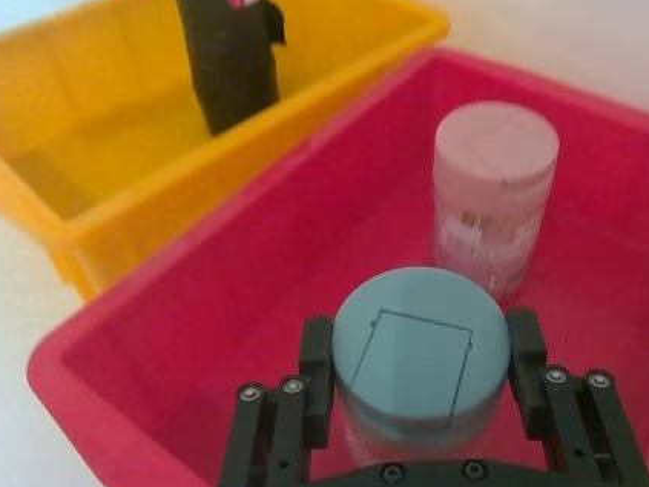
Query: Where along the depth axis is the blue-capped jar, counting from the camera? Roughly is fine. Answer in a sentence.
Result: The camera sees the blue-capped jar at a depth of 17 cm.
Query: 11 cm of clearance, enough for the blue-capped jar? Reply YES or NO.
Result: YES
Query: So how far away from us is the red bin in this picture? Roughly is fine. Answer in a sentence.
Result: The z-distance from the camera to the red bin is 28 cm.
